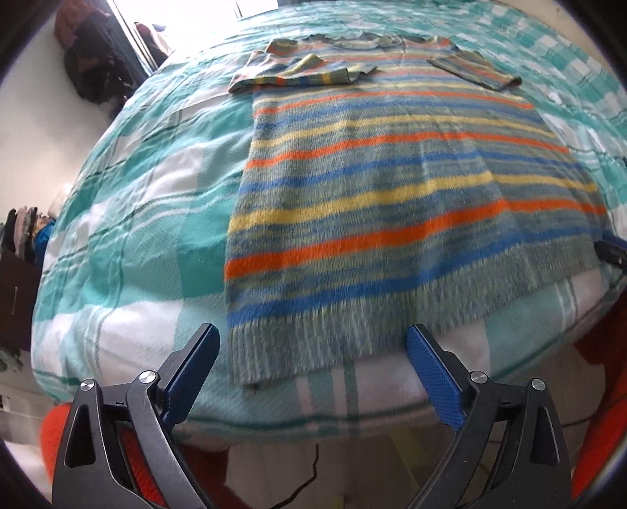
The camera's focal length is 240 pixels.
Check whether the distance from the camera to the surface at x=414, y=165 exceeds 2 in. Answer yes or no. Yes
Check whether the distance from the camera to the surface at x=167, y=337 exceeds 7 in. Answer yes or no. No
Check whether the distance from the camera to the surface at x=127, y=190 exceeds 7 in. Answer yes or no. Yes
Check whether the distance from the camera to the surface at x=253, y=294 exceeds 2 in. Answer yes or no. Yes
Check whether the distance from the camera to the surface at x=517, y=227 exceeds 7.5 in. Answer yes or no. No
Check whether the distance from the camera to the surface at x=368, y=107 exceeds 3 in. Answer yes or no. Yes
